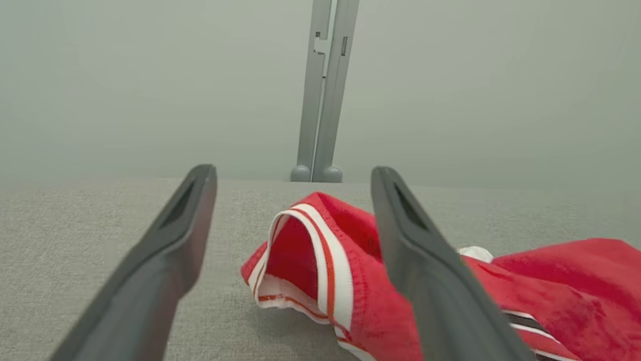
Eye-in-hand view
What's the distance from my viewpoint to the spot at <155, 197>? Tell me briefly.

Depth: 405 millimetres.

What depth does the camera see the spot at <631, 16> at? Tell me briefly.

750 millimetres from the camera.

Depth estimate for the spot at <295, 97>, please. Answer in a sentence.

The spot at <295, 97> sits about 722 millimetres away.

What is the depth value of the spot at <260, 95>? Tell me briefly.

Roughly 709 millimetres.

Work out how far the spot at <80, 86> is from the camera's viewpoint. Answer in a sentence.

It's 645 millimetres away.

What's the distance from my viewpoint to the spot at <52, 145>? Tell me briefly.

Approximately 687 millimetres.

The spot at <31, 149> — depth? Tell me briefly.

Maybe 682 millimetres.

